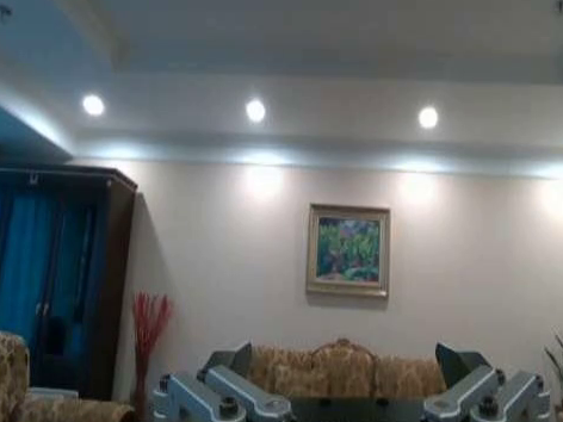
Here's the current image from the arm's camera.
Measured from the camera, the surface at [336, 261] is 3.68 meters away.
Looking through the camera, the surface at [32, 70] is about 3.46 meters away.
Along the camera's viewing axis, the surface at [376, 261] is 3.62 meters out.
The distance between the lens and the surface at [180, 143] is 4.14 meters.
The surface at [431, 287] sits 3.50 meters from the camera.
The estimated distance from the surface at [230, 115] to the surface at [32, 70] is 1.61 meters.
